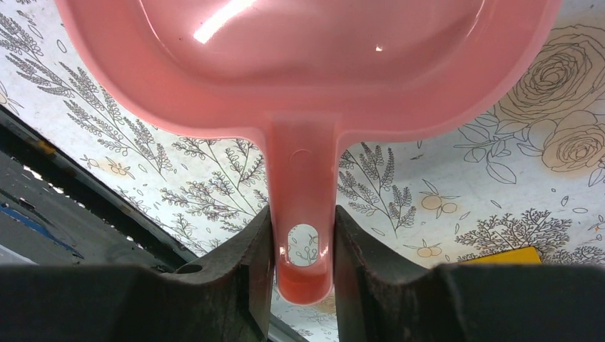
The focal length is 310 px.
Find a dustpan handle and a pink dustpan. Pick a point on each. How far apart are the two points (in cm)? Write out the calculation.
Dustpan handle: pixel (301, 142), depth ≈ 11.1 cm
Pink dustpan: pixel (307, 76), depth ≈ 12.8 cm
Difference across the image ≈ 2.9 cm
Depth difference = 12.8 - 11.1 = 1.7 cm
Total distance = √(difference across the image² + depth difference²) = √(2.9² + 1.7²) = 3.4 cm
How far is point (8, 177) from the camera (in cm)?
19.9
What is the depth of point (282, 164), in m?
0.114
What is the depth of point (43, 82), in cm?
14.8
